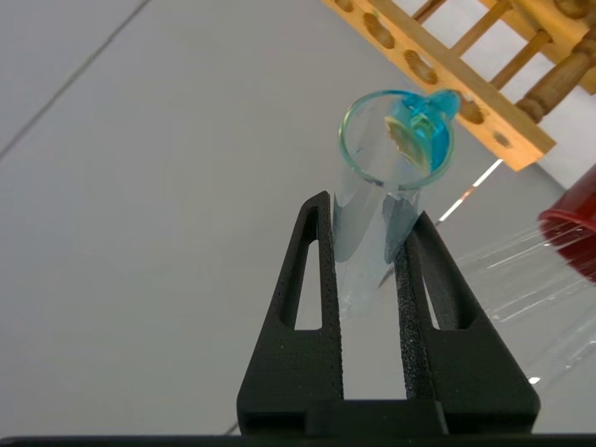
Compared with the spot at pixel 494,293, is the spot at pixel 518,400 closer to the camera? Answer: Yes
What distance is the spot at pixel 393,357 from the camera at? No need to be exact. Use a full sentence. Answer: Measured from the camera, the spot at pixel 393,357 is 40 centimetres away.
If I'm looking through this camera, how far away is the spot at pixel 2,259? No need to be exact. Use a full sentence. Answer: In this image, the depth of the spot at pixel 2,259 is roughly 47 centimetres.
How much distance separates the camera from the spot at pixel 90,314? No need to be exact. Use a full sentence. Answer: Relative to the camera, the spot at pixel 90,314 sits at a depth of 45 centimetres.
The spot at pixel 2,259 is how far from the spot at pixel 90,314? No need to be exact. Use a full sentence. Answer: The Euclidean distance from the spot at pixel 90,314 to the spot at pixel 2,259 measures 12 centimetres.
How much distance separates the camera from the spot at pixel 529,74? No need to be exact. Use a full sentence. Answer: The distance from the camera to the spot at pixel 529,74 comes out to 27 centimetres.
